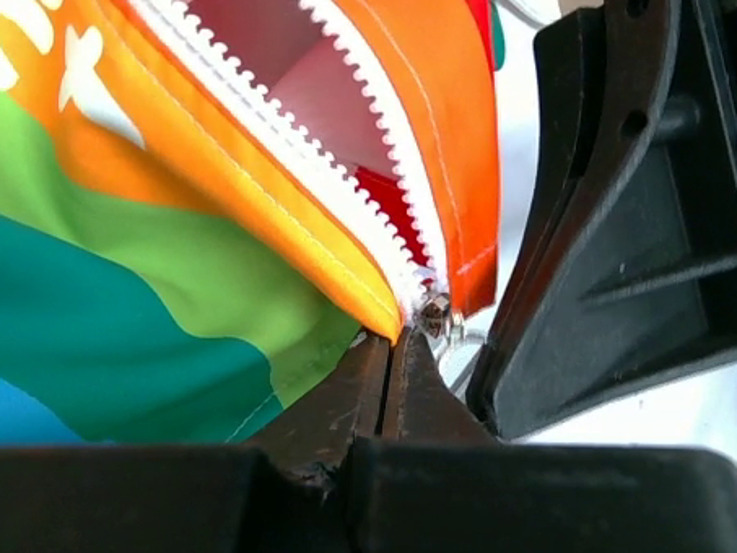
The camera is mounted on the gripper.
Can you see the slider? Reply YES or NO.
Answer: YES
Give me the direct distance from point (571,306) to the white zipper teeth @ (361,60). Answer absent if you can't see it.
Answer: 2.8 inches
what is distance of point (705,317) to the camera
Answer: 6.5 inches
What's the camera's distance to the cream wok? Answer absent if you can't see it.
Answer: absent
Any idea how far point (566,324) is from point (557,74)?
Answer: 3.1 inches
